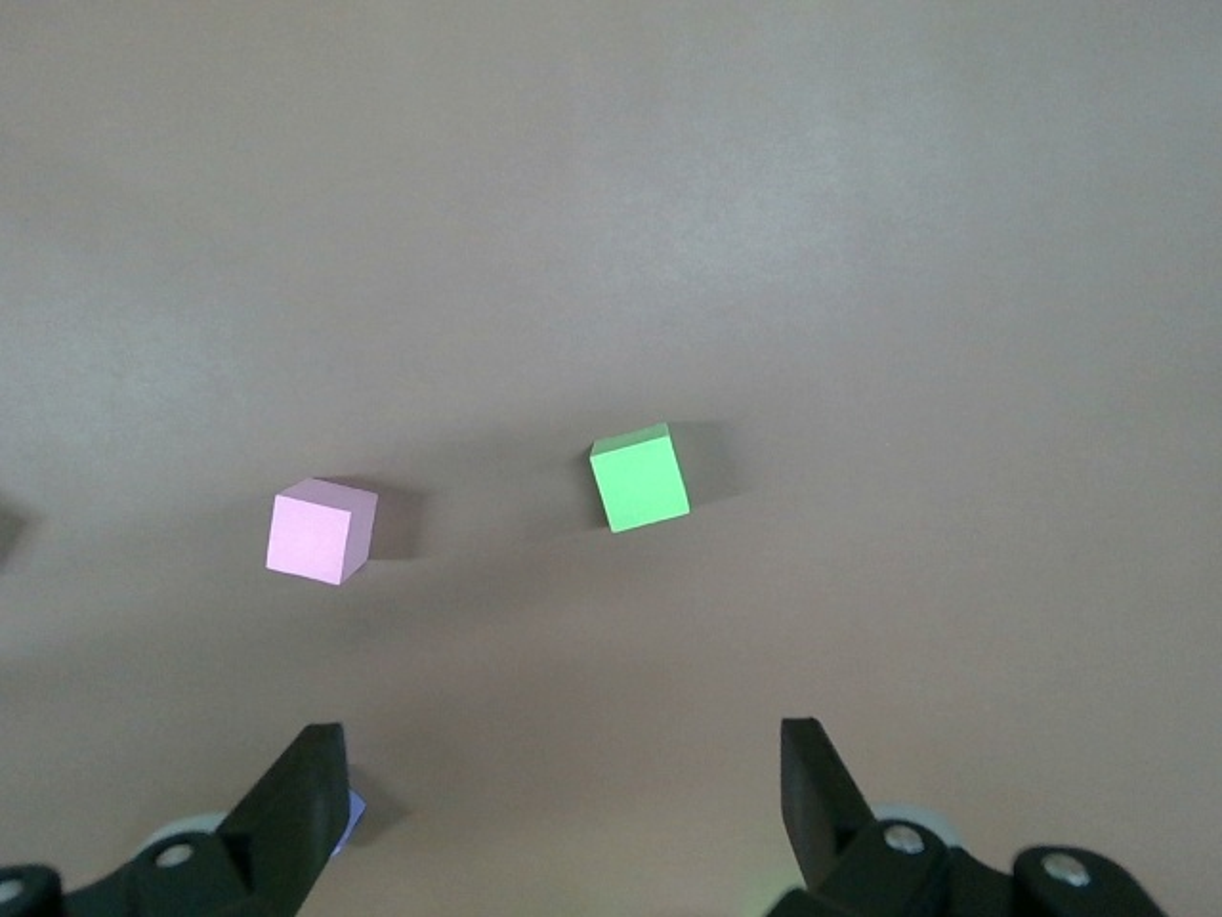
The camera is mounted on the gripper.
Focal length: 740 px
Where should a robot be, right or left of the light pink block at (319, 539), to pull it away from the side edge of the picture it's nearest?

right

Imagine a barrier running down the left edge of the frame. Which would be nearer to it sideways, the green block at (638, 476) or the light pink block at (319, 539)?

the light pink block

